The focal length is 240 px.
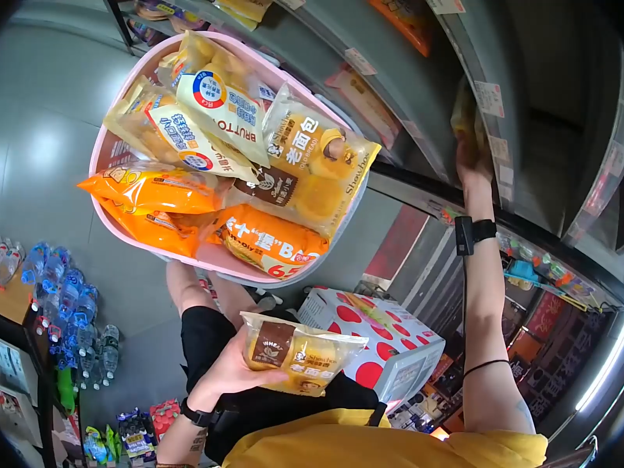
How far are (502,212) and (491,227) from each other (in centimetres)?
18.5

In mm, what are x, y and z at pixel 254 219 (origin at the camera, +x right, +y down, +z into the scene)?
(-80, -20, 325)

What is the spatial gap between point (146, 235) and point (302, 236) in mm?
209

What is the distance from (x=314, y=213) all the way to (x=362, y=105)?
30.5 centimetres

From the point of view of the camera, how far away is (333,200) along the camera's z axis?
340 mm

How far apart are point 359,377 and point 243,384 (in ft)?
3.102

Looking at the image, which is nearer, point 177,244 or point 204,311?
point 177,244

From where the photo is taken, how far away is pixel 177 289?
56.3cm

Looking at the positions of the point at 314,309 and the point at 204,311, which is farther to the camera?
the point at 314,309

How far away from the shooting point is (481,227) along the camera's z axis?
0.365 meters

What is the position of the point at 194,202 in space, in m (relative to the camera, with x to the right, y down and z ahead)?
(-0.107, -0.029, 0.198)

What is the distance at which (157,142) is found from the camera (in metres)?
0.229

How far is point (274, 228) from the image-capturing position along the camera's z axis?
330 mm

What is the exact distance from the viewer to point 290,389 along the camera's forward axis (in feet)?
1.097

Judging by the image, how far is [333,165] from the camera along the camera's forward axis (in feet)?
1.035

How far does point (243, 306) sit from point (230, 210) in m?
0.535

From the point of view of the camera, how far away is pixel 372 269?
2668 mm

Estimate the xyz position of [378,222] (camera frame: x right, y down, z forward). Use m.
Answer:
(0.540, -0.089, 1.890)

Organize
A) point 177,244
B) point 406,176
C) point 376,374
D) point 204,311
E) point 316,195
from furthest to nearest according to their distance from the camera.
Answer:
point 376,374 → point 406,176 → point 204,311 → point 316,195 → point 177,244

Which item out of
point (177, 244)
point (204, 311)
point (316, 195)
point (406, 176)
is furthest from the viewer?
point (406, 176)

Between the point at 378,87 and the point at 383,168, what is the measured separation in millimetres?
487

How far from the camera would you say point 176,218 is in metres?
0.228

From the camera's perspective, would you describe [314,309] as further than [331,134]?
Yes
